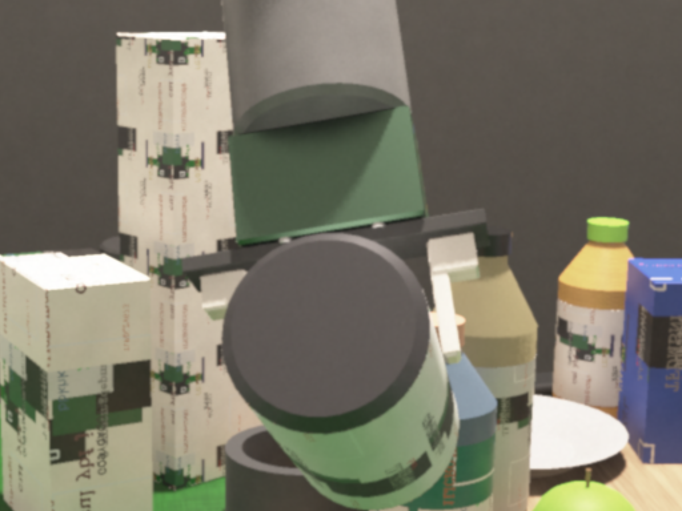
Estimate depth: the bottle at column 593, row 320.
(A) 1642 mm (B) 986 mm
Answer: B
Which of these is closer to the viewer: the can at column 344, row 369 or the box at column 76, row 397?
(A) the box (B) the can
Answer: B
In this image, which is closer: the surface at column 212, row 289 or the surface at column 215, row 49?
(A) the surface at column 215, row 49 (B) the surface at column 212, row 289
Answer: B
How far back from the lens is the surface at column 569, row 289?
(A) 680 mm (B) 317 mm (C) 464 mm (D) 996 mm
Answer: D
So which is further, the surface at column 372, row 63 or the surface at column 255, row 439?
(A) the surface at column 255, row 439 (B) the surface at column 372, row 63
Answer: A
